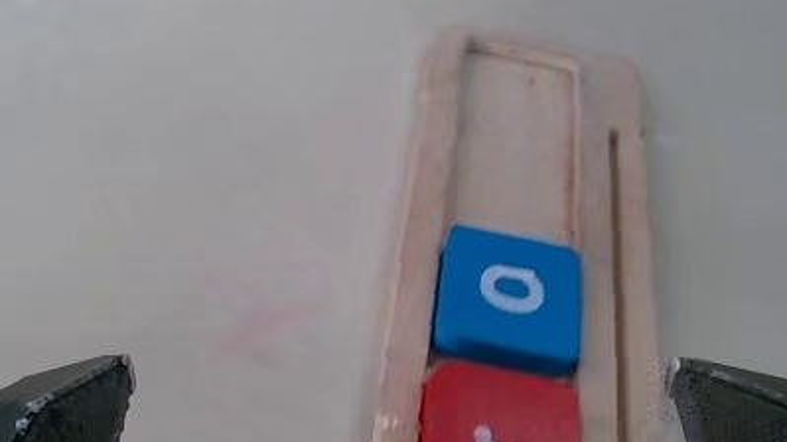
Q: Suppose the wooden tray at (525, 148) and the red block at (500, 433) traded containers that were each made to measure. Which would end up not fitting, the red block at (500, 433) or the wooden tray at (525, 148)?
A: The wooden tray.
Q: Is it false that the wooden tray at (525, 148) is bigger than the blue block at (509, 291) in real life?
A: No.
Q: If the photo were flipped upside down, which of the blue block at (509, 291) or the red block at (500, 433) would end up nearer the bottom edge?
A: The blue block.
